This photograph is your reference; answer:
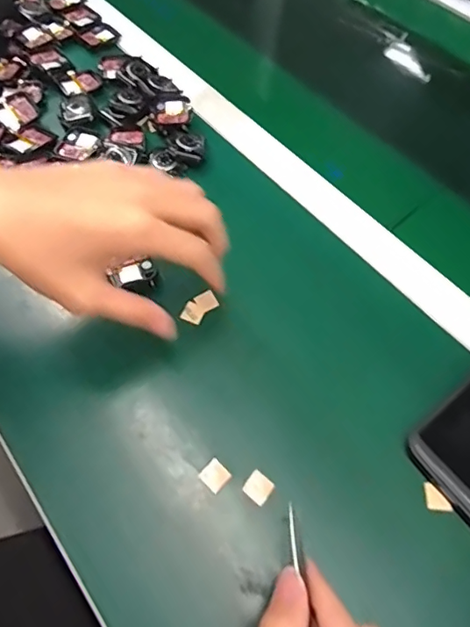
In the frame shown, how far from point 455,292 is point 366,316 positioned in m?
0.07

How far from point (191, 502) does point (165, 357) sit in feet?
0.49

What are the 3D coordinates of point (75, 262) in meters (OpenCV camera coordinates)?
(-0.092, -0.032, 0.298)

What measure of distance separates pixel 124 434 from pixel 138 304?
14.6cm

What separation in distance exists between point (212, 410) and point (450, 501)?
190 millimetres

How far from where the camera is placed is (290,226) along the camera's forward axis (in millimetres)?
460

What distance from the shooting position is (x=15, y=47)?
0.54 meters

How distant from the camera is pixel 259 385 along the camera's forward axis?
45.1 centimetres

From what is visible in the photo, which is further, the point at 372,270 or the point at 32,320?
the point at 32,320

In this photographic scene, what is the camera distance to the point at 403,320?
1.377ft

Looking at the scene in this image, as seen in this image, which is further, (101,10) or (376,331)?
(101,10)

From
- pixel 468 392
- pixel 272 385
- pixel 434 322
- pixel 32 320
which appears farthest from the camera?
pixel 32 320

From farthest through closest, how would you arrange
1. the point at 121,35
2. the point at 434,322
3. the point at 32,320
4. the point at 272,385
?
1. the point at 32,320
2. the point at 121,35
3. the point at 272,385
4. the point at 434,322

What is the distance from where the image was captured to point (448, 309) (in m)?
0.41

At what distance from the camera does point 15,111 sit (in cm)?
47.9

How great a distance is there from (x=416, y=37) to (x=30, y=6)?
23.25 inches

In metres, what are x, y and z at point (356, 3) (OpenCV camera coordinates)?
(0.217, -0.552, 0.816)

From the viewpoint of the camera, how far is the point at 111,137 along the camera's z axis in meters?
0.48

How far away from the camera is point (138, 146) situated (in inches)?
18.62

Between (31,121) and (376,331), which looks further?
(31,121)

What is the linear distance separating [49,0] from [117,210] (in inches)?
18.07

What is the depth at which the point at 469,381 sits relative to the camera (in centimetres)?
37.3

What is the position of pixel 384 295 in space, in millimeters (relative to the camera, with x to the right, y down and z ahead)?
(127, -19, 431)
